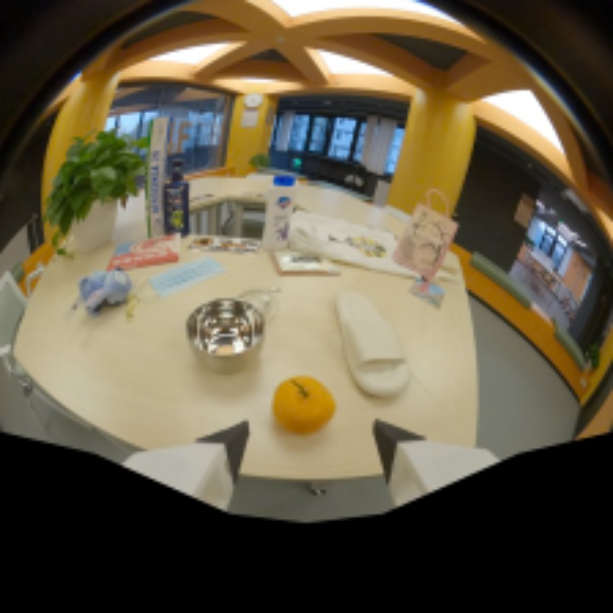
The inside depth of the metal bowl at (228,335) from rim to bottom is 5.3 centimetres.
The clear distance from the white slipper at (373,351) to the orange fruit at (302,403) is 8.1 centimetres.
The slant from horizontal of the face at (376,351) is 10 deg.
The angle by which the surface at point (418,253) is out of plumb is 21 deg.
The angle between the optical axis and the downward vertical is 52 deg.
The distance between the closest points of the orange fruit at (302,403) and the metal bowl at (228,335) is 5.2 centimetres.
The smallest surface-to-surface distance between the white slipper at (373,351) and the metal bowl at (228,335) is 12.9 centimetres.
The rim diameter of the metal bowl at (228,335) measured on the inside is 9.8 centimetres.
